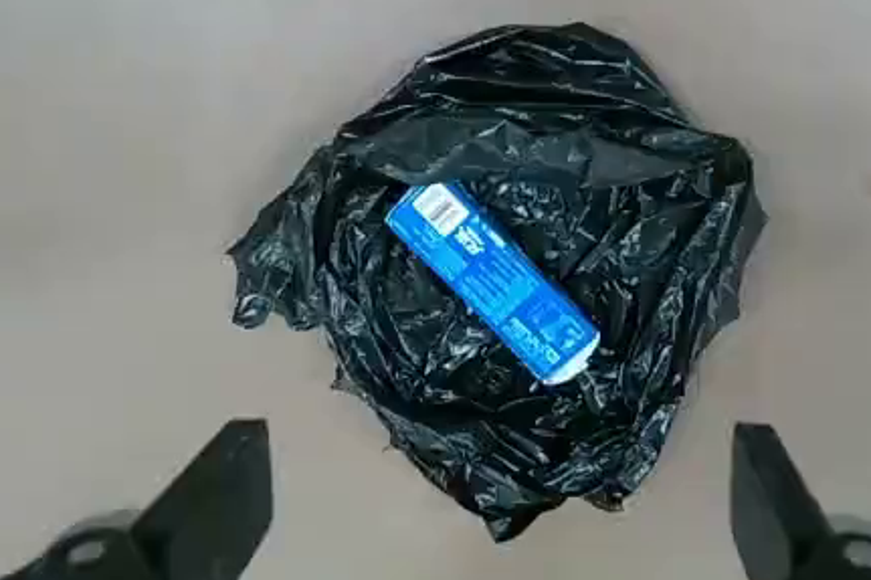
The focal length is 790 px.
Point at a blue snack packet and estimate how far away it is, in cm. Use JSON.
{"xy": [488, 279], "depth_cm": 57.6}
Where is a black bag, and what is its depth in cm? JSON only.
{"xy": [486, 439], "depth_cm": 61.9}
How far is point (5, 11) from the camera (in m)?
0.596
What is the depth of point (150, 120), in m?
0.614
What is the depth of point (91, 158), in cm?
62.0
